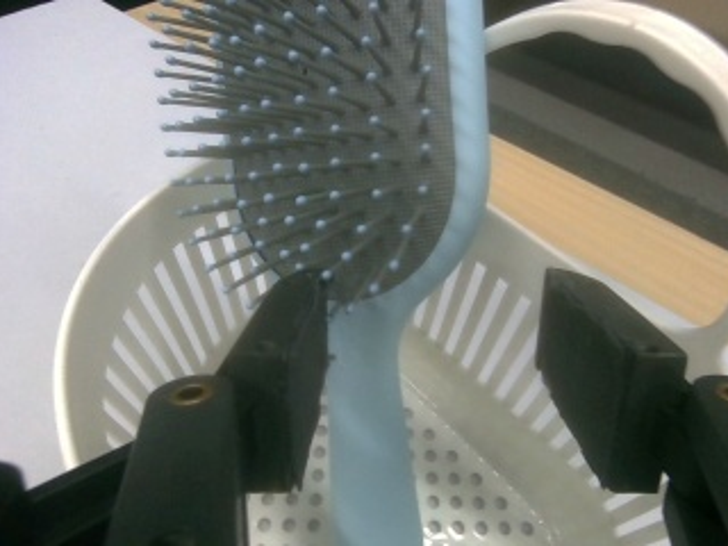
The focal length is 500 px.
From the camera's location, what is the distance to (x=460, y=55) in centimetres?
9.6

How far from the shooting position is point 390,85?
83 mm

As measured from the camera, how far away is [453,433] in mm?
195

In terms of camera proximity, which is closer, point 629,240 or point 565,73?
point 629,240

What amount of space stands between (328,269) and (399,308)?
0.02 meters

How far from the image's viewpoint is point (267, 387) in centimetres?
6.9

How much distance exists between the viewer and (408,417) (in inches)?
7.91

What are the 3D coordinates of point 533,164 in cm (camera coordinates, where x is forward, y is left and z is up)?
(33.9, -11.8, 7.5)

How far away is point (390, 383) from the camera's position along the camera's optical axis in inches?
4.20

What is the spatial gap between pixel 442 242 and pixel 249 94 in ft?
0.15

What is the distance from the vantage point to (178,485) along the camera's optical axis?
0.05m

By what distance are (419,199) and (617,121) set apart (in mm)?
1787

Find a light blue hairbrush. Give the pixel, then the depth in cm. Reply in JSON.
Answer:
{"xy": [365, 194], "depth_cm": 8.9}

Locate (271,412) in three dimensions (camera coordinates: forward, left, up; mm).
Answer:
(69, 13, -19)

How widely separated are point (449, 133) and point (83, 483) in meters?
0.08

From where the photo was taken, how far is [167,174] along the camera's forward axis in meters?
0.28

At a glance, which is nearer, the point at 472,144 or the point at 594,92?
the point at 472,144

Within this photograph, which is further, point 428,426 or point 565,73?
point 565,73
